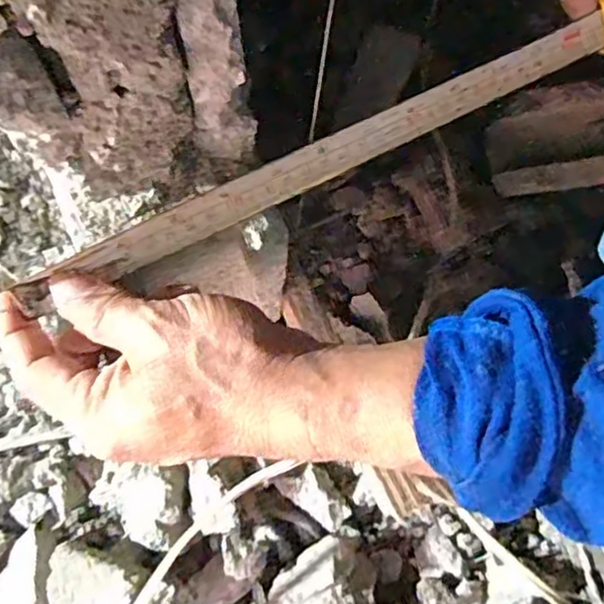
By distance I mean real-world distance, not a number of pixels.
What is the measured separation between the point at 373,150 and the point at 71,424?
178mm

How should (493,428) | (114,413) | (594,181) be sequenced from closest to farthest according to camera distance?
(493,428)
(114,413)
(594,181)

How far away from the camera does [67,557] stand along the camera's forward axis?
509mm

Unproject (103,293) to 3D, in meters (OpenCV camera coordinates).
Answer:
(-0.082, -0.008, 0.286)

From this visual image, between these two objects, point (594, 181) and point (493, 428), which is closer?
point (493, 428)

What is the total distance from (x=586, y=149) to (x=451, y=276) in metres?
0.17

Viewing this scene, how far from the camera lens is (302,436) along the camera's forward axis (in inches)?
9.91

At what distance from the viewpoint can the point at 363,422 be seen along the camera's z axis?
0.24m

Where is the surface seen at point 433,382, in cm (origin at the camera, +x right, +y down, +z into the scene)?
(4.7, 2.5, 23.9)

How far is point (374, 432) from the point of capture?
245 mm

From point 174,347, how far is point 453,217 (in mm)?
354

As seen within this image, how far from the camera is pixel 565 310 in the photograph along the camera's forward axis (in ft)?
0.81

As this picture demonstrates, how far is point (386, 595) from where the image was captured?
532 millimetres

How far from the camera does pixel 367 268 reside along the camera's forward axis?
57.6cm

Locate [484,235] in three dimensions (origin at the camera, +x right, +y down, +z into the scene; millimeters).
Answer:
(163, -64, 569)

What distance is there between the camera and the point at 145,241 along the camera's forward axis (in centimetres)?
29.9

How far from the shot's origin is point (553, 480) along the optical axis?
8.98 inches

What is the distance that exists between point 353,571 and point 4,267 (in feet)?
1.27

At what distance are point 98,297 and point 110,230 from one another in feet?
0.11

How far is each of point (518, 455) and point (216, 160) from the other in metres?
0.18

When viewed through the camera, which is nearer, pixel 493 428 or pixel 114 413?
pixel 493 428

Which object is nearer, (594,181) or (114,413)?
(114,413)

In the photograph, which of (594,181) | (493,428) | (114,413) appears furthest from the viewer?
(594,181)
